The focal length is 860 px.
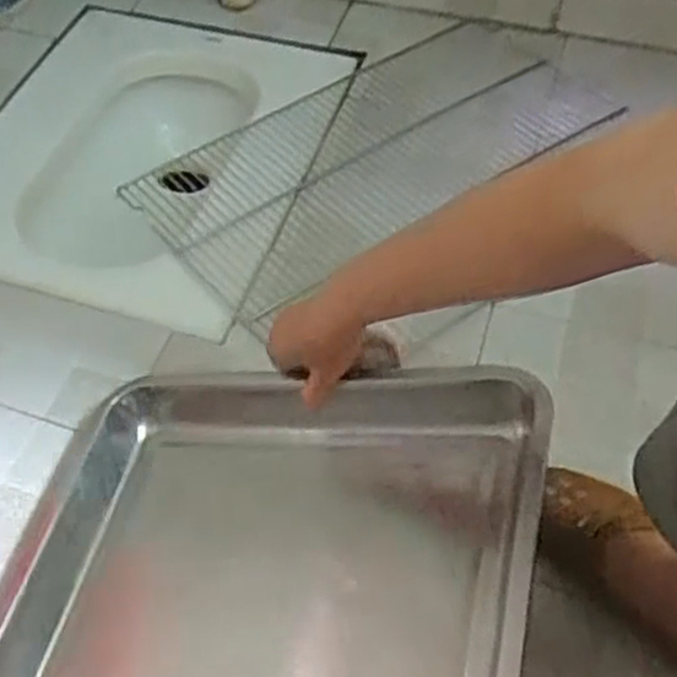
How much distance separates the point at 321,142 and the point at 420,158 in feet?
0.399

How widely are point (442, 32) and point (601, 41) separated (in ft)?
0.689

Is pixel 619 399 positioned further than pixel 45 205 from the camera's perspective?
No

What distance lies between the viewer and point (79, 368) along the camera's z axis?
0.821 metres

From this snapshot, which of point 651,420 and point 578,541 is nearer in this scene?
point 578,541

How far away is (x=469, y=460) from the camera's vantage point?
2.208 ft

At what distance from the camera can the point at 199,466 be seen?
733 millimetres

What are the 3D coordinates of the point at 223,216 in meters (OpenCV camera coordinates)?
(-0.137, -0.140, 0.998)

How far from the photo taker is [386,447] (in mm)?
695

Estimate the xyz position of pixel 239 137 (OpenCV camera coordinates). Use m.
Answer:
(-0.127, -0.246, 1.076)

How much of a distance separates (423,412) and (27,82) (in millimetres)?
722

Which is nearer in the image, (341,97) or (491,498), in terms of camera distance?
(491,498)

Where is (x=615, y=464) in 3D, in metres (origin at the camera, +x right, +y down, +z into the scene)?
(0.250, 0.120, 0.856)

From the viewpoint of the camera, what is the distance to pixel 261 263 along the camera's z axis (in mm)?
961

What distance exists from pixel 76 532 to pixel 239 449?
156 mm

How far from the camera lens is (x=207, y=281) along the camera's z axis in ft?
3.031

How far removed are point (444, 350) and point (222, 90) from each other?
576mm

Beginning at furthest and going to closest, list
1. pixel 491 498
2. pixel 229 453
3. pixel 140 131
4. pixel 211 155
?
1. pixel 140 131
2. pixel 211 155
3. pixel 229 453
4. pixel 491 498

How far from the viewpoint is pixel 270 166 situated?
1.078 meters

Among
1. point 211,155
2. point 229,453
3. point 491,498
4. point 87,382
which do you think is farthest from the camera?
point 211,155

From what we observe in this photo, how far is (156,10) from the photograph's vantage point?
1274 millimetres

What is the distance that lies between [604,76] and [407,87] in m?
0.257

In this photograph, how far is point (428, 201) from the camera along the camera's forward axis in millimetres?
1071
